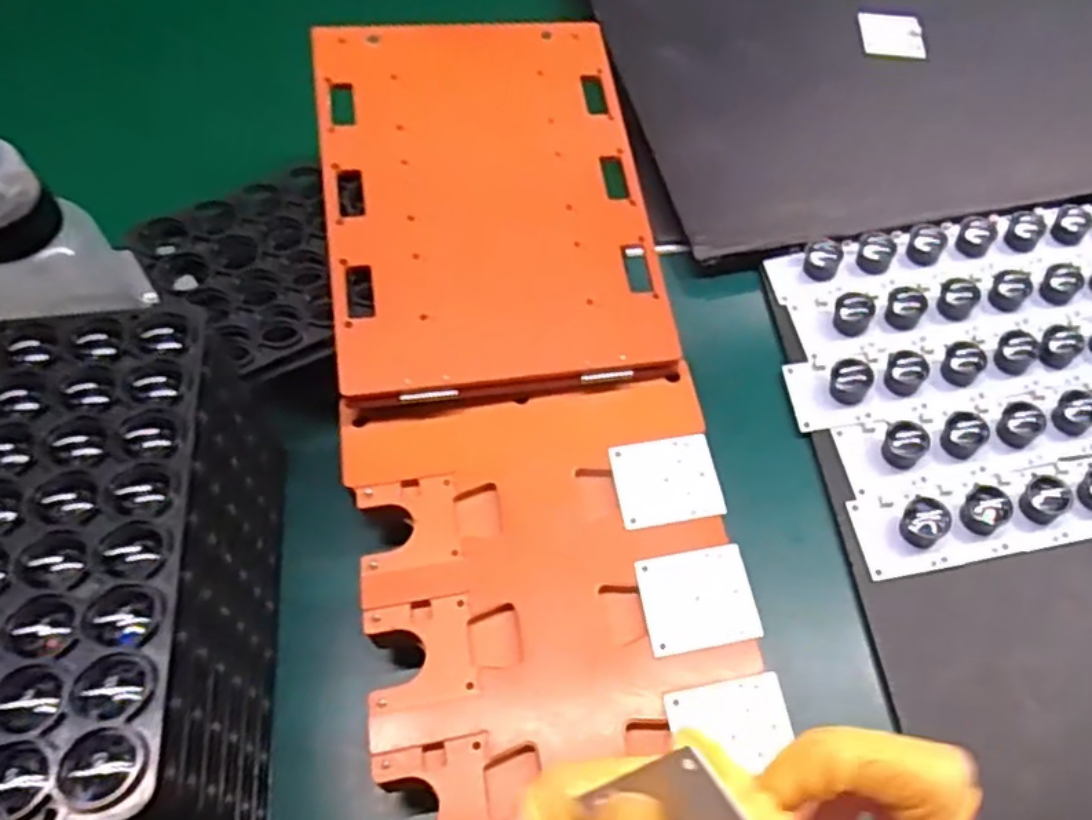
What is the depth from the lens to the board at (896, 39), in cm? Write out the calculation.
Edge pixels: (860, 34), (924, 39)
Real span across the view ≈ 4.7 cm
Span in the image = √((924 - 860)² + (39 - 34)²) = 64 px
Focal length ≈ 830 px
Depth = focal length · real span / span in the image = 830 · 4.7 / 64 = 61.0 cm
